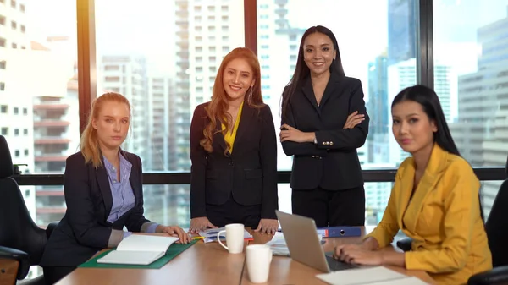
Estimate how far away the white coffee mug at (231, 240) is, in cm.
201.8
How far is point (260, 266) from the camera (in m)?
1.624
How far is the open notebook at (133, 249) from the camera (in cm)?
201.8
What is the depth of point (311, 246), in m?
1.753
